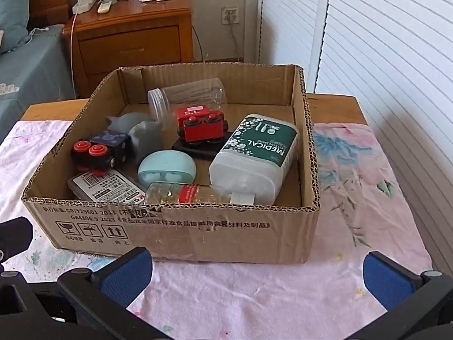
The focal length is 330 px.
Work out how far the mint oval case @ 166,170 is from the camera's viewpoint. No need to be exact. Its depth is about 31 cm.
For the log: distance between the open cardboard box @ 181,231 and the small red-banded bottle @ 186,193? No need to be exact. Looks like 3 cm.
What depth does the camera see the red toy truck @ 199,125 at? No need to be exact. About 34 cm from the camera.
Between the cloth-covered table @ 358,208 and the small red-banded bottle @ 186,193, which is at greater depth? The cloth-covered table is more distant.
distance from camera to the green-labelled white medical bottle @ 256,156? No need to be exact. It's roughly 29 cm from the lens.
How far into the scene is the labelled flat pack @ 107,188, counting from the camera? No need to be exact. About 30 cm.
